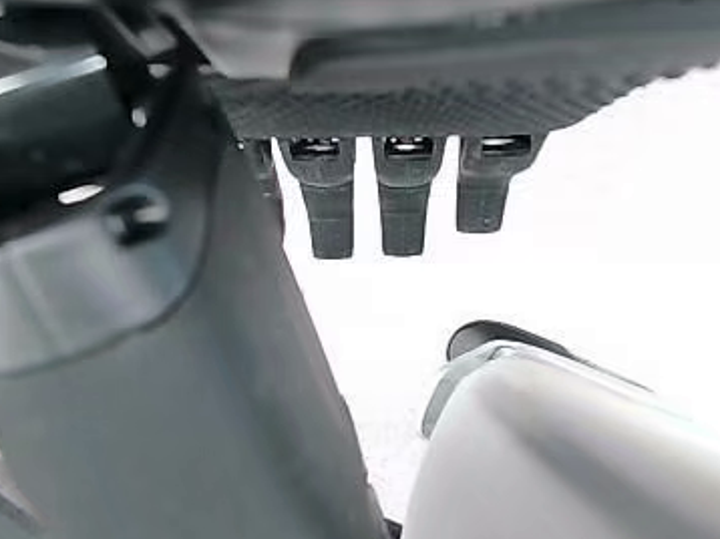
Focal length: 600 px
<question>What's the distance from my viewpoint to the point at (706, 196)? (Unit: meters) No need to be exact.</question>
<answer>0.48m.</answer>
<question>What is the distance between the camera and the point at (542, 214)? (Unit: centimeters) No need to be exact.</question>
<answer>51cm.</answer>
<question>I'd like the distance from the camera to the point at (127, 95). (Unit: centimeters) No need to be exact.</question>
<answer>6cm.</answer>
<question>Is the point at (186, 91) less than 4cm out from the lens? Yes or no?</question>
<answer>No.</answer>
